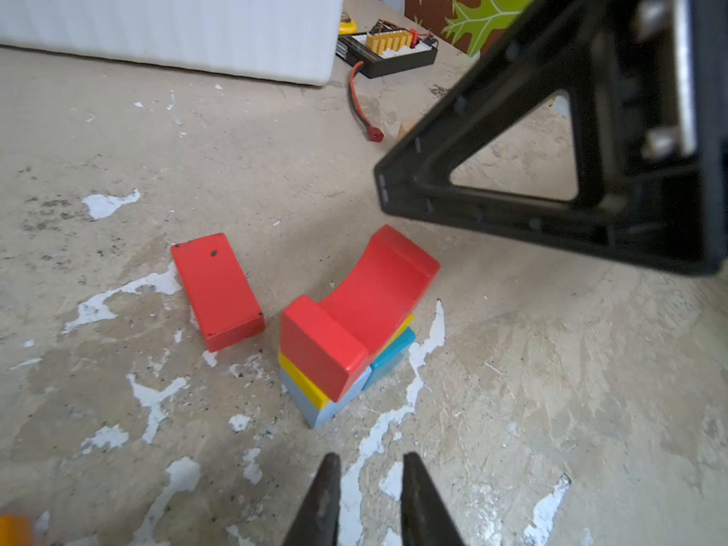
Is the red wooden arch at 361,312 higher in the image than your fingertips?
yep
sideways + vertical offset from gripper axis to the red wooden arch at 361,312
2 mm left and 24 mm up
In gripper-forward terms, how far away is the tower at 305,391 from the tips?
approximately 39 mm
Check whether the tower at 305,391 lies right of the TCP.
nope
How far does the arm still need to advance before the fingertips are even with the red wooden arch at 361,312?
approximately 47 mm
